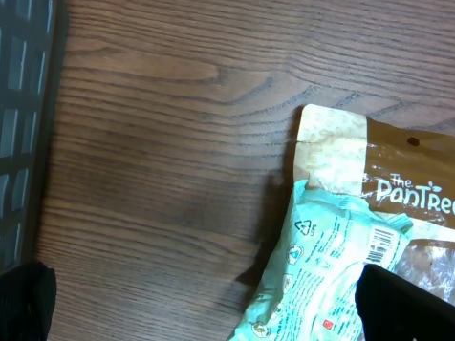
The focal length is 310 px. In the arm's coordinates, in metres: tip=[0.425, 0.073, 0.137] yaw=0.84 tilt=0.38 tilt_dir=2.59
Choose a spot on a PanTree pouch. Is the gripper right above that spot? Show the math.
PanTree pouch: pixel (423, 174)
Where the gripper would land: (210, 198)
Gap right in the picture: about 0.137 m
Gap up in the picture: about 0.023 m
Picture right, in the arm's axes = (cos(yaw), sin(yaw)) = (cos(0.84), sin(0.84)) = (0.667, 0.745)
Picture up, in the arm's axes = (-sin(yaw), cos(yaw)) = (-0.745, 0.667)
Move = gap right * picture right + gap up * picture up = 0.137 * (0.667, 0.745) + 0.023 * (-0.745, 0.667) = (0.074, 0.117) m
New position = tip + move = (0.425, 0.073) + (0.074, 0.117) = (0.499, 0.190) m
Length of the move = sqrt(0.074^2 + 0.117^2) = 0.138 m
Lined up (within 0.02 m)? 0.138 >= 0.02, so no
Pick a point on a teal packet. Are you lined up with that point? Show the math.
Teal packet: pixel (336, 239)
Where the gripper would land: (210, 198)
Gap right in the picture: about 0.076 m
Gap up in the picture: about -0.013 m
Picture right, in the arm's axes = (cos(yaw), sin(yaw)) = (cos(0.84), sin(0.84)) = (0.667, 0.745)
Picture up, in the arm's axes = (-sin(yaw), cos(yaw)) = (-0.745, 0.667)
Move = gap right * picture right + gap up * picture up = 0.076 * (0.667, 0.745) + (-0.013) * (-0.745, 0.667) = (0.060, 0.048) m
New position = tip + move = (0.425, 0.073) + (0.060, 0.048) = (0.485, 0.121) m
Length of the move = sqrt(0.060^2 + 0.048^2) = 0.077 m
Lined up (within 0.02 m)? 0.077 >= 0.02, so no
